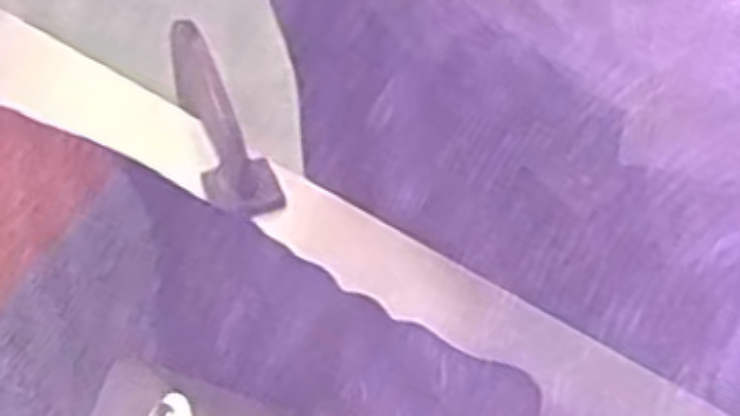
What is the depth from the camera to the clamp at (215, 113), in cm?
47.9
